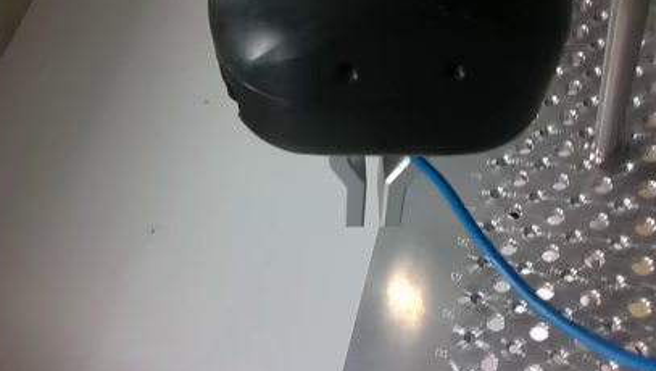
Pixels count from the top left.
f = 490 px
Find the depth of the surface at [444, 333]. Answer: Close to 250mm.
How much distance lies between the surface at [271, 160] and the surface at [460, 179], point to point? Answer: Roughly 992mm.
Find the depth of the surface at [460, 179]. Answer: Looks like 284mm.
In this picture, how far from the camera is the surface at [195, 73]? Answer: 1520mm, roughly.
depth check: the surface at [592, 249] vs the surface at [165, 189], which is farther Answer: The surface at [165, 189] is more distant.
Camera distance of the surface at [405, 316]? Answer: It's 262mm away.
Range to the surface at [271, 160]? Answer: Roughly 1249mm from the viewpoint.
